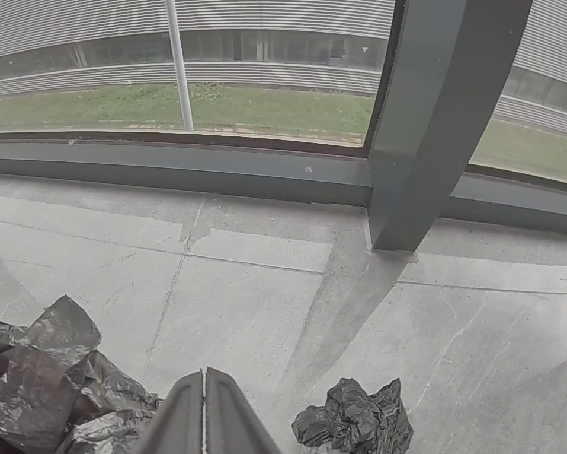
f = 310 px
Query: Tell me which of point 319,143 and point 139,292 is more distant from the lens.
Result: point 319,143
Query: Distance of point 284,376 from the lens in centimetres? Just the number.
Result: 32.4
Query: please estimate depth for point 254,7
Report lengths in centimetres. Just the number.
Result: 35.0
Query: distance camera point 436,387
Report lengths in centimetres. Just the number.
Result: 33.1
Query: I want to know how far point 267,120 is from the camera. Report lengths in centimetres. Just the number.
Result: 47.8
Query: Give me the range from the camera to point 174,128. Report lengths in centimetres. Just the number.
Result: 49.4
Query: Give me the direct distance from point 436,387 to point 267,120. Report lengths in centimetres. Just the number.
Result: 43.2
